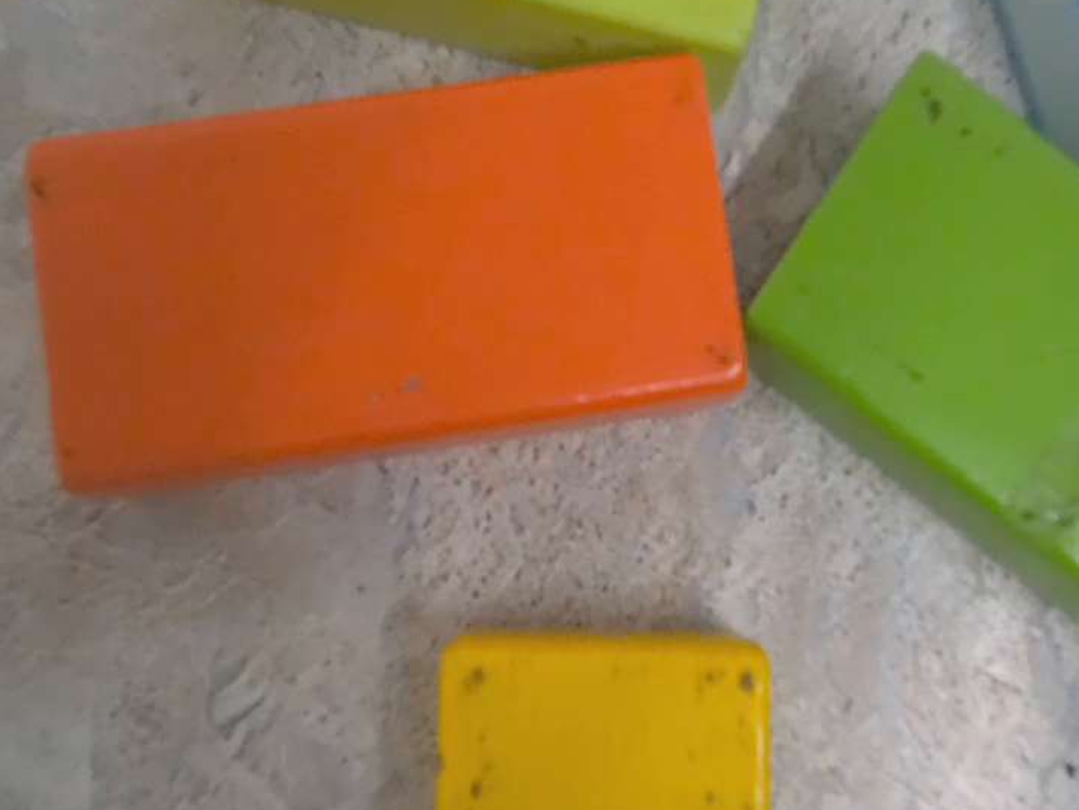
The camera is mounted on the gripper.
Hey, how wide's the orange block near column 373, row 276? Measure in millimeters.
It's about 28 millimeters across.

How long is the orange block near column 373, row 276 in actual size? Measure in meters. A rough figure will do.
0.06 meters.

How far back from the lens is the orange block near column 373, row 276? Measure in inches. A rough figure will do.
About 3 inches.

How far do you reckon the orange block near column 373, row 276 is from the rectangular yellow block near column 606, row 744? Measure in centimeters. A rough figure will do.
Just about 4 centimeters.

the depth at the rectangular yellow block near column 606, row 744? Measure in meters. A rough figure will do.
Somewhere near 0.08 meters.

